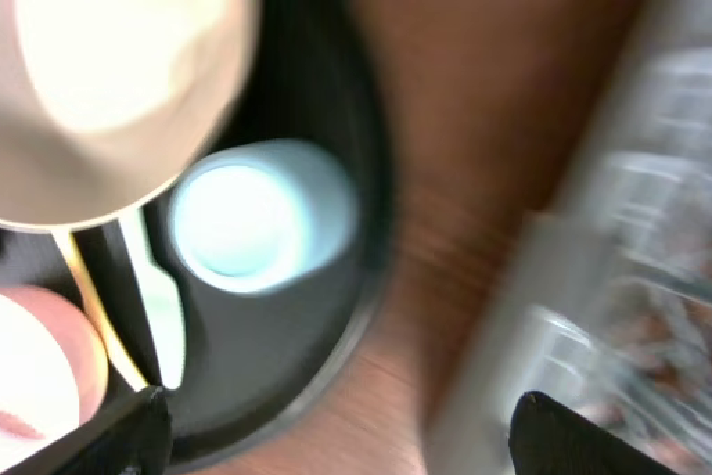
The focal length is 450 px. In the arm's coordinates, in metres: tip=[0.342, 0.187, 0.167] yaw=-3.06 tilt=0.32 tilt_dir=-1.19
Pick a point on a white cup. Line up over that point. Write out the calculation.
White cup: pixel (263, 209)
Where the gripper would land: (370, 277)
Error right in the picture ≈ -0.038 m
Error up in the picture ≈ 0.039 m
Picture right, in the arm's axes = (cos(yaw), sin(yaw)) = (cos(-3.06), sin(-3.06)) = (-0.997, -0.082)
Picture up, in the arm's axes = (-sin(yaw), cos(yaw)) = (0.082, -0.997)
Move = error right × picture right + error up × picture up = -0.038 × (-0.997, -0.082) + 0.039 × (0.082, -0.997) = (0.041, -0.036) m
Goal = tip + move = (0.342, 0.187) + (0.041, -0.036) = (0.383, 0.151) m
Length of the move = √(0.041² + (-0.036)²) = 0.055 m
Lined up before moving (within 0.02 m)? 0.055 ≥ 0.02, so no
